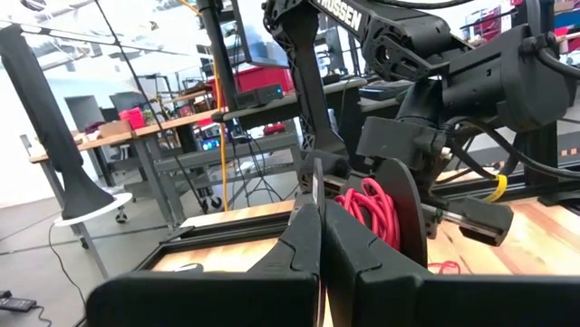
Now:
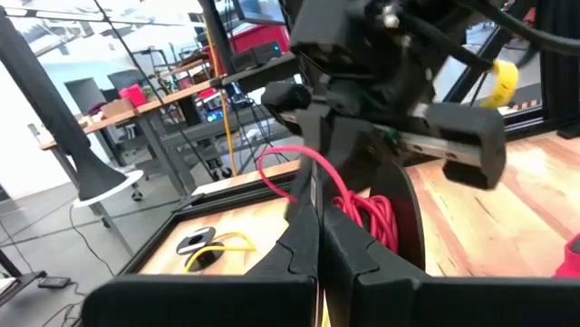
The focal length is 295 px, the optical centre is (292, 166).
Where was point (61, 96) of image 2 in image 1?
[61, 113]
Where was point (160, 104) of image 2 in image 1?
[159, 129]
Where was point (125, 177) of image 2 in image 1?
[113, 199]
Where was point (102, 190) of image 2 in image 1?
[87, 210]
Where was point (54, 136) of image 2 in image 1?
[47, 152]
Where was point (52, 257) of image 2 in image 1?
[20, 276]
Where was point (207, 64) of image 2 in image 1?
[210, 95]
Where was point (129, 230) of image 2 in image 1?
[108, 253]
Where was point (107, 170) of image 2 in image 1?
[95, 190]
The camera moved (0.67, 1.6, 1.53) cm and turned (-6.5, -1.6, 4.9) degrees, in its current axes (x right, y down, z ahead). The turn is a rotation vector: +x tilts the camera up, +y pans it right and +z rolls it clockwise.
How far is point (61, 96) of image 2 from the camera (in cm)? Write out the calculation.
Match in image 1: (61, 113)
Lens distortion: small
With the camera's turn undone = (61, 113) rotated by (6.5, 1.6, -4.9) degrees = (64, 99)
Disparity in x = 64 - 61 = 3 px, too small to triangulate
Depth by eye ≈ 151.6 cm
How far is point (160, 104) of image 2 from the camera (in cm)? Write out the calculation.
Match in image 1: (159, 129)
Lens distortion: small
With the camera's turn undone = (159, 129) rotated by (6.5, 1.6, -4.9) degrees = (162, 106)
Disparity in x = 162 - 160 = 2 px, too small to triangulate
Depth by eye ≈ 221.6 cm
